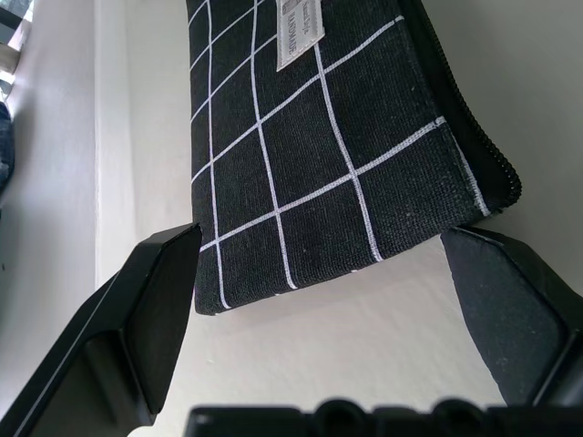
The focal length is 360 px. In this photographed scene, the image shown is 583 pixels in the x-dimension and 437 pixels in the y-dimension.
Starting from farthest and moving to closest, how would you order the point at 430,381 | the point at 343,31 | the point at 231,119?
the point at 231,119 > the point at 343,31 > the point at 430,381

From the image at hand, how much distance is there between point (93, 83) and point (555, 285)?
0.335 metres

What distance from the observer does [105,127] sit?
0.861ft

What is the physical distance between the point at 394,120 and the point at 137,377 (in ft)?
0.303

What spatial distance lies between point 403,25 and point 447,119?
0.121ft

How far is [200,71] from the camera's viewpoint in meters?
0.193

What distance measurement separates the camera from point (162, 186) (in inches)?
7.85

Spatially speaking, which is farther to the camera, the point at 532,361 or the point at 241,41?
the point at 241,41

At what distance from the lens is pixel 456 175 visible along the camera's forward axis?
0.093m

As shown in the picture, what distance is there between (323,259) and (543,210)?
2.45 inches

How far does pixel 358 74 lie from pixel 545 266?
3.16 inches

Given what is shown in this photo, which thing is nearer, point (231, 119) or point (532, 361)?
point (532, 361)

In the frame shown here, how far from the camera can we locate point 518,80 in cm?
10.0

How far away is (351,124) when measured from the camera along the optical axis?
0.118 meters

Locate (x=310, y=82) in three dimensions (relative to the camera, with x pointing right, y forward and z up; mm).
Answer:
(7, 134, 51)

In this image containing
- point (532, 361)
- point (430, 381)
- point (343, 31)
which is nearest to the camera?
point (532, 361)

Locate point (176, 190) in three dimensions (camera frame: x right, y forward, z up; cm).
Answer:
(-6.1, 19.1, 1.5)

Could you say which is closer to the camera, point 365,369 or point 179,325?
point 179,325

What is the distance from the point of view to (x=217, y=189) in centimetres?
15.9

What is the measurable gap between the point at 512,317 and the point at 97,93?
31.6 centimetres

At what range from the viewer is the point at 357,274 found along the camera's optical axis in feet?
0.389

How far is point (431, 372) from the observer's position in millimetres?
101

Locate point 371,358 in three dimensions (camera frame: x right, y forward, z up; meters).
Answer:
(0.025, 0.112, -0.044)
